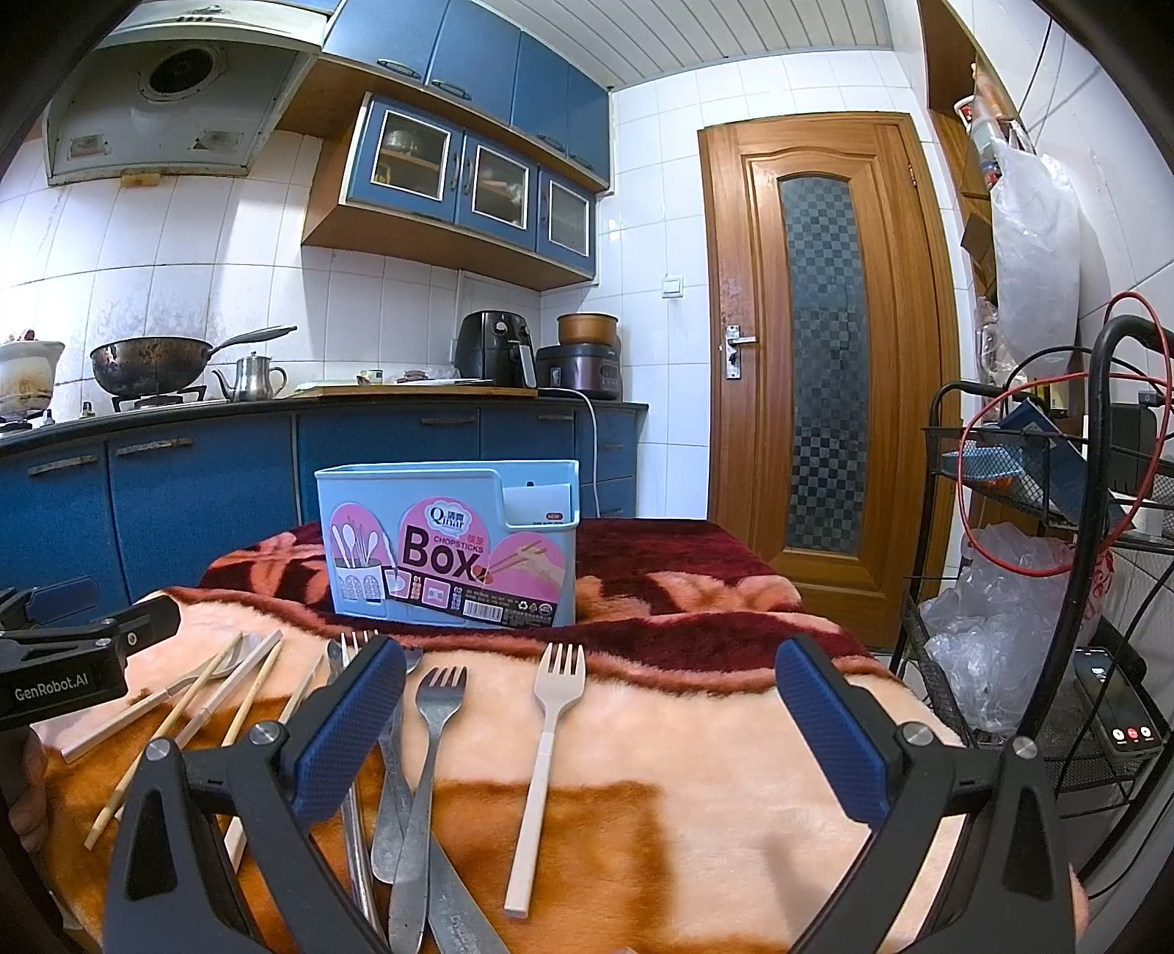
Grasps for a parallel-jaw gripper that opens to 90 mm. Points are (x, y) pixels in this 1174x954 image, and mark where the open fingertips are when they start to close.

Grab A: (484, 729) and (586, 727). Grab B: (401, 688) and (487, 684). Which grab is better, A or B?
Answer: B

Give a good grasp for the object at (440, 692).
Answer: [[398, 698], [486, 699]]

